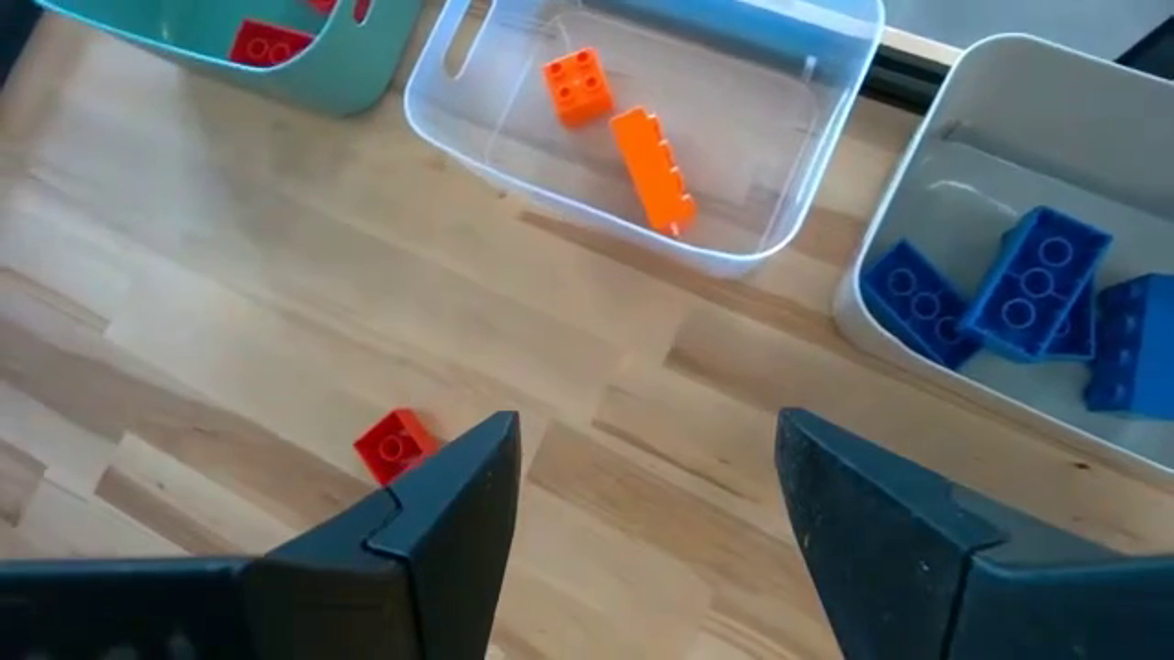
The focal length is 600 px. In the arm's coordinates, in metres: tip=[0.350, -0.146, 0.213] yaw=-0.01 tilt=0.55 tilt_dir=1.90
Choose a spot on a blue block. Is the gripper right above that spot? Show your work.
Blue block: at (914, 301)
Going straight down, the gripper lands at: (699, 428)
Gap right in the image ≈ 0.107 m
Gap up in the image ≈ 0.062 m
Image right, in the arm's axes = (cos(yaw), sin(yaw)) = (cos(-0.01), sin(-0.01)) = (1.000, -0.010)
Image up, in the arm's axes = (-sin(yaw), cos(yaw)) = (0.010, 1.000)
Move = gap right * image right + gap up * image up = 0.107 * (1.000, -0.010) + 0.062 * (0.010, 1.000) = (0.108, 0.061) m
Goal = tip + move = (0.350, -0.146) + (0.108, 0.061) = (0.458, -0.085) m
Distance to move = sqrt(0.108^2 + 0.061^2) = 0.124 m
Lined up (within 0.02 m)? 0.124 >= 0.02, so no
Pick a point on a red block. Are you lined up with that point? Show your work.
Red block: at (393, 448)
Going straight down, the gripper lands at: (699, 428)
Gap right in the image ≈ -0.167 m
Gap up in the image ≈ -0.012 m
Image right, in the arm's axes = (cos(yaw), sin(yaw)) = (cos(-0.01), sin(-0.01)) = (1.000, -0.010)
Image up, in the arm's axes = (-sin(yaw), cos(yaw)) = (0.010, 1.000)
Move = gap right * image right + gap up * image up = -0.167 * (1.000, -0.010) + (-0.012) * (0.010, 1.000) = (-0.167, -0.010) m
Goal = tip + move = (0.350, -0.146) + (-0.167, -0.010) = (0.183, -0.156) m
Distance to move = sqrt((-0.167)^2 + (-0.010)^2) = 0.167 m
Lined up (within 0.02 m)? 0.167 >= 0.02, so no
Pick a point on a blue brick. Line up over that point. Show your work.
Blue brick: at (1130, 384)
Going straight down, the gripper lands at: (699, 428)
Gap right in the image ≈ 0.194 m
Gap up in the image ≈ 0.020 m
Image right, in the arm's axes = (cos(yaw), sin(yaw)) = (cos(-0.01), sin(-0.01)) = (1.000, -0.010)
Image up, in the arm's axes = (-sin(yaw), cos(yaw)) = (0.010, 1.000)
Move = gap right * image right + gap up * image up = 0.194 * (1.000, -0.010) + 0.020 * (0.010, 1.000) = (0.194, 0.018) m
Goal = tip + move = (0.350, -0.146) + (0.194, 0.018) = (0.544, -0.128) m
Distance to move = sqrt(0.194^2 + 0.018^2) = 0.195 m
Lined up to begin with (within 0.02 m)? 0.195 >= 0.02, so no
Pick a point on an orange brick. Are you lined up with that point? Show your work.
Orange brick: at (576, 81)
Going straight down, the gripper lands at: (699, 428)
Gap right in the image ≈ -0.062 m
Gap up in the image ≈ 0.192 m
Image right, in the arm's axes = (cos(yaw), sin(yaw)) = (cos(-0.01), sin(-0.01)) = (1.000, -0.010)
Image up, in the arm's axes = (-sin(yaw), cos(yaw)) = (0.010, 1.000)
Move = gap right * image right + gap up * image up = -0.062 * (1.000, -0.010) + 0.192 * (0.010, 1.000) = (-0.060, 0.193) m
Goal = tip + move = (0.350, -0.146) + (-0.060, 0.193) = (0.290, 0.047) m
Distance to move = sqrt((-0.060)^2 + 0.193^2) = 0.202 m
Lined up (within 0.02 m)? 0.202 >= 0.02, so no
